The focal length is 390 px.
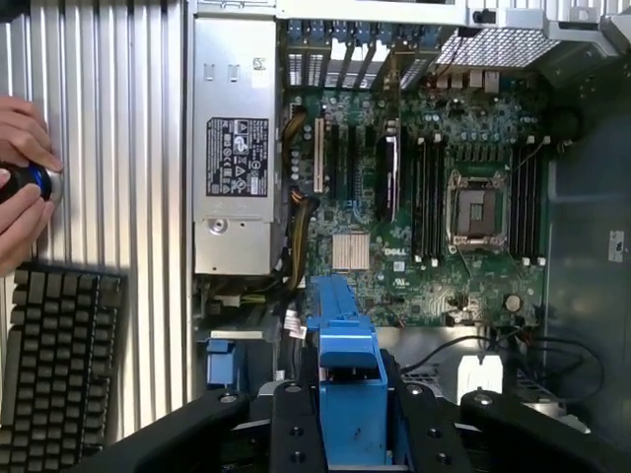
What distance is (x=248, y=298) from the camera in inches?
15.75

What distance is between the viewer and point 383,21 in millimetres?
315

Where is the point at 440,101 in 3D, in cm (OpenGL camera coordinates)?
(15.2, 16.9, -46.7)

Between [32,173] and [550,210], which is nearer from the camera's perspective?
[32,173]

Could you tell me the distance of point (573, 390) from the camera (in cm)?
43.4

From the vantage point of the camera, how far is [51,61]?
0.47m

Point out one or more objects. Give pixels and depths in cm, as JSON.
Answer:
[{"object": "motherboard", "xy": [434, 196], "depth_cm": 47.0}, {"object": "black keyboard", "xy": [54, 364], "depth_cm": 45.7}]

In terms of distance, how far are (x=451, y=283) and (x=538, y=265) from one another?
0.373ft

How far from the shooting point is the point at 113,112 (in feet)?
1.56

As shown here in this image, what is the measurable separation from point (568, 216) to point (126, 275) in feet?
1.77

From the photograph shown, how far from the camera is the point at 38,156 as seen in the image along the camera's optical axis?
0.45 m

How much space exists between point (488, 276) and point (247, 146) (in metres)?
0.34

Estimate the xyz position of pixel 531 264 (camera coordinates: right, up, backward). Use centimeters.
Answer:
(26.5, -2.9, -47.1)

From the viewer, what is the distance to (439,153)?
1.534 ft

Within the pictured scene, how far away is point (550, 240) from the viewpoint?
0.48m

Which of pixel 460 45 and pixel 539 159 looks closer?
pixel 460 45

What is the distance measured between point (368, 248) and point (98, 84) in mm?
392

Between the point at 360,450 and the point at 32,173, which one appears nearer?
the point at 360,450
